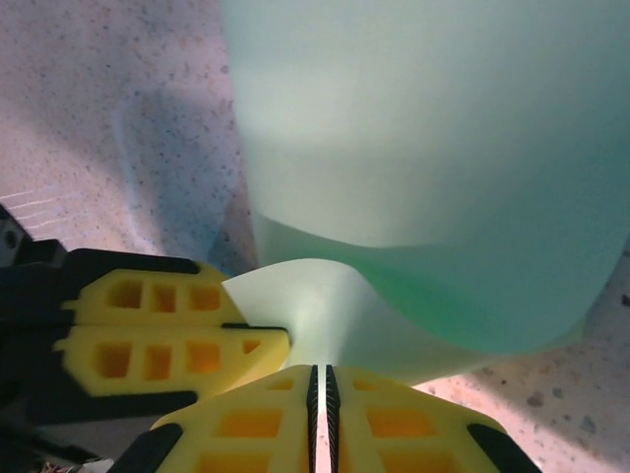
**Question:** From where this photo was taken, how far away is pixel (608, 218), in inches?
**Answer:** Around 2.5 inches.

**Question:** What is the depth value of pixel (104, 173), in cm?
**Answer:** Around 20.8 centimetres.

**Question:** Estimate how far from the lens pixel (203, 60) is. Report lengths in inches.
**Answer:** Around 4.8 inches.

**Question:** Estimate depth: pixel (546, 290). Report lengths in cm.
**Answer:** Around 7.4 centimetres.

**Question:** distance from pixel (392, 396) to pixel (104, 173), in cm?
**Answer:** Around 19.9 centimetres.

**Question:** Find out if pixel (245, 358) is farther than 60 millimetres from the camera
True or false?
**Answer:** True.

